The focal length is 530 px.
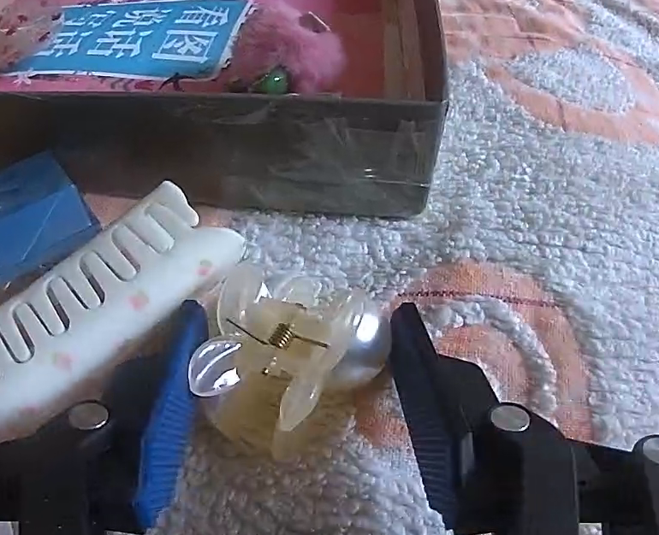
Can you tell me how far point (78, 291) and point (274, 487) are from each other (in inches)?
2.39

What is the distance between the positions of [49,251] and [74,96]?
0.146ft

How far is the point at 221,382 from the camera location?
0.105 metres

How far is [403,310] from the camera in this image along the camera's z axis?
12.4cm

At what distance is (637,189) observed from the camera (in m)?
0.160

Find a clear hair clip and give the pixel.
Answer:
(287, 361)

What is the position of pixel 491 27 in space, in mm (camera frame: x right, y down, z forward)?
(83, -117, 233)

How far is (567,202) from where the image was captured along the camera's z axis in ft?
0.509

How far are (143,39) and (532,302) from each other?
19.4 cm

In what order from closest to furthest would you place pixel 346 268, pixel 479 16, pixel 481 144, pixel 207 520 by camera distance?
pixel 207 520
pixel 346 268
pixel 481 144
pixel 479 16

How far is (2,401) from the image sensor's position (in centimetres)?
9.2

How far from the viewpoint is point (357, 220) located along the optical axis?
6.06 inches

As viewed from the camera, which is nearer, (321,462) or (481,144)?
(321,462)

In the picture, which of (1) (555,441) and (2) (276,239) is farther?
(2) (276,239)

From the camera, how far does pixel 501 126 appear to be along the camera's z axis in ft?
0.591

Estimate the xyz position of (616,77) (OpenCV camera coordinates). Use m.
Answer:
(0.138, -0.084, 0.210)

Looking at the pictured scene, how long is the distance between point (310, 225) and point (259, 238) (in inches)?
0.60

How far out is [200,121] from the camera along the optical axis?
0.422ft
